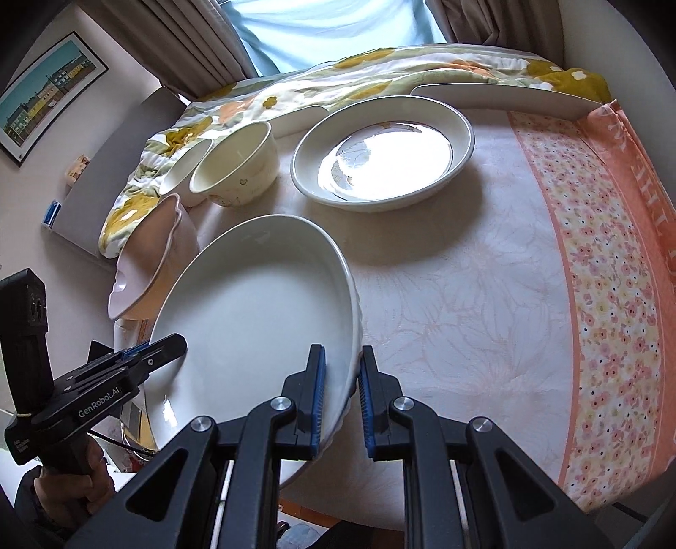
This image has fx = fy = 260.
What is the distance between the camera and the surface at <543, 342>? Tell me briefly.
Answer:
I'd estimate 123 millimeters.
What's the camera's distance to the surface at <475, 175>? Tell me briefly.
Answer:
I'd estimate 188 millimeters.
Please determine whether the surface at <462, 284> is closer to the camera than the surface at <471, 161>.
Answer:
Yes
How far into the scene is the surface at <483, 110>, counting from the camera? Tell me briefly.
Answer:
I'd estimate 208 millimeters.
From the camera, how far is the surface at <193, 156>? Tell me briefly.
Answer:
328 millimeters.
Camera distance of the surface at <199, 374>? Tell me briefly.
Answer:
It's 157 millimeters away.
